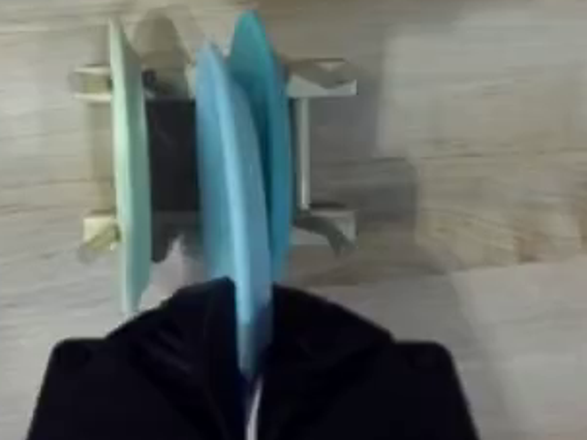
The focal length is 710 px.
Less than 50 centimetres between the lens and the cream plate at pixel column 126, row 161? Write 1 for yes and 0 for no. 1
So how far away from us is the surface at column 506, row 51 in this picture? Round it. Spell it out. thirty-four centimetres
What is the distance between the camera and the surface at column 479, row 212? Round it. Spell it out. thirty-five centimetres
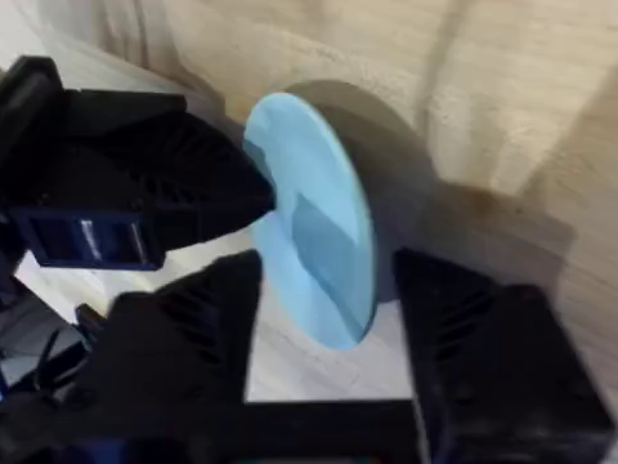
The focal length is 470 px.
Less than 10 centimetres between the lens and the plate at pixel column 316, row 221? Write 1 for yes and 0 for no. 0
So how far away from us is the surface at column 361, row 311 in this picture? Round it. Spell it out. nineteen centimetres
What is the distance between the camera and the surface at column 590, row 316? Round it. Spell it out. seventeen centimetres
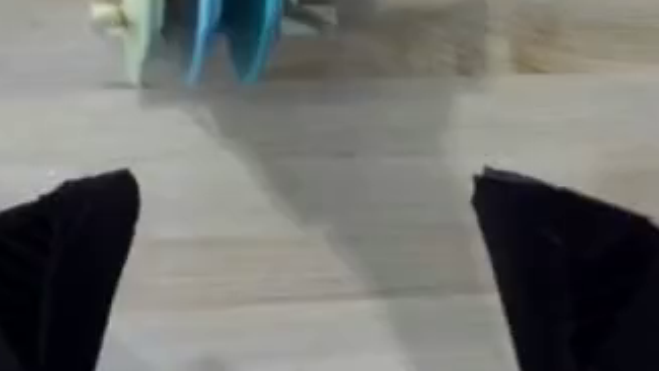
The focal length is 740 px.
Less than 100 centimetres between the lens and the surface at column 293, row 65? Write 1 for yes and 0 for no. 1
So how far away from us is the surface at column 82, row 90 in this picture? Round it. Spell it out. thirty-nine centimetres
What is the distance between the camera and the surface at column 246, row 197? Round it. Spell it out. forty-two centimetres
